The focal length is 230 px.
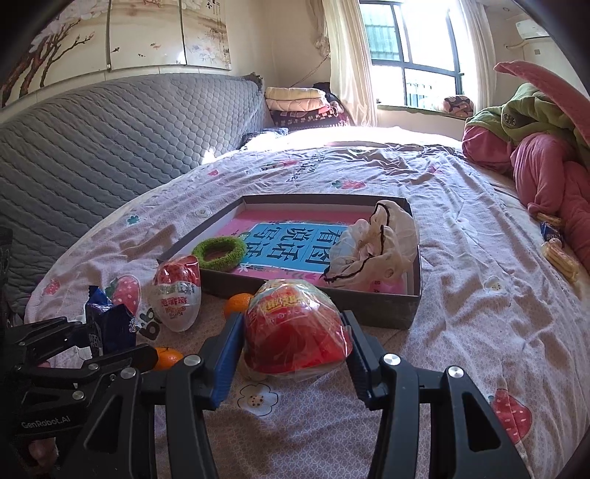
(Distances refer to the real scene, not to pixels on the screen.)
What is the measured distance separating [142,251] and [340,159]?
1.999 feet

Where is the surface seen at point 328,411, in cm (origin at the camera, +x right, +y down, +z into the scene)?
(2.5, 10.6, 12.9)

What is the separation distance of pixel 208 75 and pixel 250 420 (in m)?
1.703

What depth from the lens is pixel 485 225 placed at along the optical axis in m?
0.287

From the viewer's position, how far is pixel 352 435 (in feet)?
0.364

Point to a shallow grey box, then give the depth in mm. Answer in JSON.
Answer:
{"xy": [367, 306], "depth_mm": 172}

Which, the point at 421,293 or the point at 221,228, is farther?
the point at 221,228

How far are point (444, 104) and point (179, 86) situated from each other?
9.159 feet

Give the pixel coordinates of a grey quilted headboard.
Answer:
[91, 148]

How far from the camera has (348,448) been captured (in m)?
0.103

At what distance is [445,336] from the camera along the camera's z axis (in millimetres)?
157

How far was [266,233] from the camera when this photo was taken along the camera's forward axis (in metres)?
0.348

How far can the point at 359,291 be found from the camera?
168 millimetres

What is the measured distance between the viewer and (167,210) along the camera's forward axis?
50.0cm

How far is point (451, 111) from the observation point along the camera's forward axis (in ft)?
5.952

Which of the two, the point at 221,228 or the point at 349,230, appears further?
the point at 221,228

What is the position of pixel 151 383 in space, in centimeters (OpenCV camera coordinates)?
(-5.4, 4.8, 6.4)

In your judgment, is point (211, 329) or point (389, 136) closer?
point (211, 329)

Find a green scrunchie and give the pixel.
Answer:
[219,251]

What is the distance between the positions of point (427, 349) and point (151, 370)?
0.213 meters
